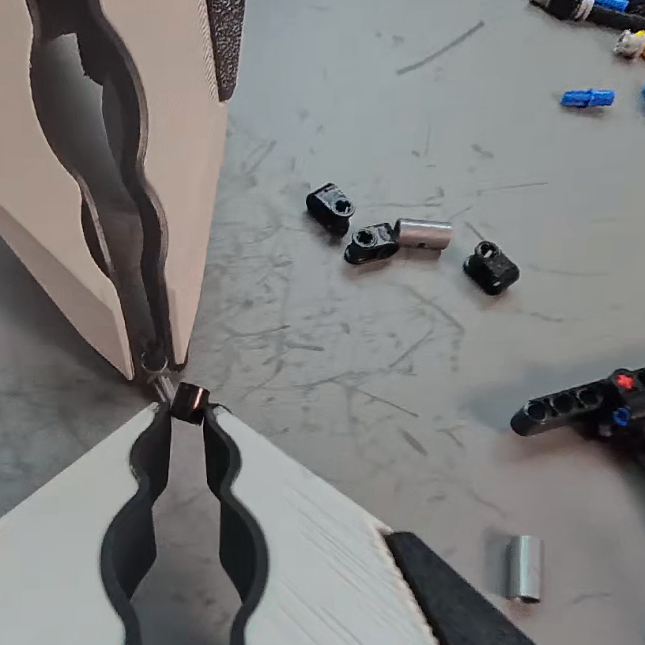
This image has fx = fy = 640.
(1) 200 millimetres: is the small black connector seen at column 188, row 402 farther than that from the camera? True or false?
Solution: False.
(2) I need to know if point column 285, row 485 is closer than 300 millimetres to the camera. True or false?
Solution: True.
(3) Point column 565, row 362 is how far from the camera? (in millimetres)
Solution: Estimated at 209 millimetres.
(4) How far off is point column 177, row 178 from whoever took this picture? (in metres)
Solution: Estimated at 0.159 metres.
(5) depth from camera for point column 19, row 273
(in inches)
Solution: Its depth is about 7.2 inches.
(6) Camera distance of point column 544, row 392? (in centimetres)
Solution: 20.1 centimetres or so.
